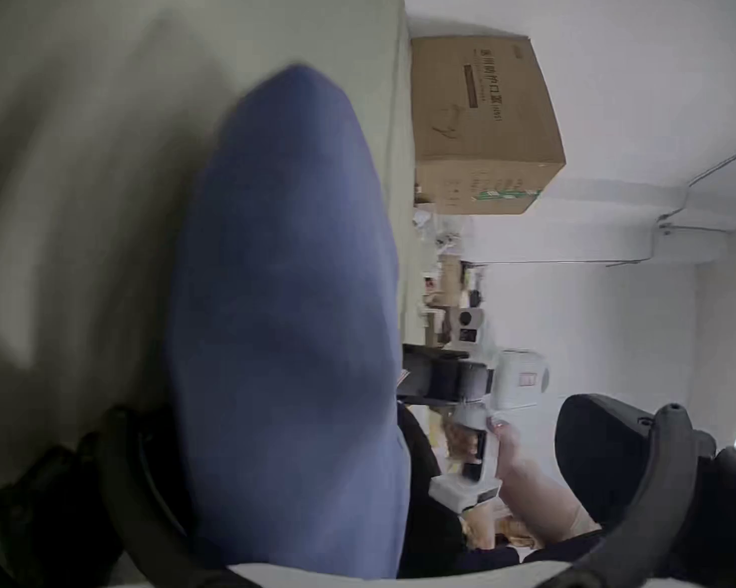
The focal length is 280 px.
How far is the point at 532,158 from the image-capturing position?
702 millimetres

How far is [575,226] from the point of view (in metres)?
2.502

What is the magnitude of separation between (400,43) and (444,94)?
15.30 inches

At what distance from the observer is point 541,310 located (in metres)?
2.792

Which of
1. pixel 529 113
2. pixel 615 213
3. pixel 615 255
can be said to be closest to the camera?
pixel 529 113

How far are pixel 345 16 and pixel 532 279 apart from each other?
3247mm

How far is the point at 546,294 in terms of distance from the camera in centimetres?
277.7

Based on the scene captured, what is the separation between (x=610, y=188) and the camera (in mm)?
1742

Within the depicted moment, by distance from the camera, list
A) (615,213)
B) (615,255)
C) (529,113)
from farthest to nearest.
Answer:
(615,255), (615,213), (529,113)

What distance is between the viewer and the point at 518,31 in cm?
66.9

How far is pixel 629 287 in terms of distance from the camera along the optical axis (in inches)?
97.92

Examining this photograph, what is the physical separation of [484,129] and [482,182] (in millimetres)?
189

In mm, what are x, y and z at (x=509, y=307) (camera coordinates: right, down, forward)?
(1553, 177, 2889)

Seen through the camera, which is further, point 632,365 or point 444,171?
point 632,365

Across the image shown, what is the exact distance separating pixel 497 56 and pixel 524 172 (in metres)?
0.490

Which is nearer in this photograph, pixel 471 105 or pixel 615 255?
pixel 471 105

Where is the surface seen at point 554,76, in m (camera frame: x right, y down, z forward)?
(0.838, -0.991, 0.847)

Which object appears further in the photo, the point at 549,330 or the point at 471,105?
the point at 549,330

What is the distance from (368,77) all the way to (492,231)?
9.266 ft

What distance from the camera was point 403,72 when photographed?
51.1cm

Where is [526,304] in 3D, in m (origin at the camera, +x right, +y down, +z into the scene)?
(1.742, 0.144, 2.839)

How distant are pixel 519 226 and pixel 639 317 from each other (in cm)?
206.7

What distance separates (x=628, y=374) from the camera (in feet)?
8.040
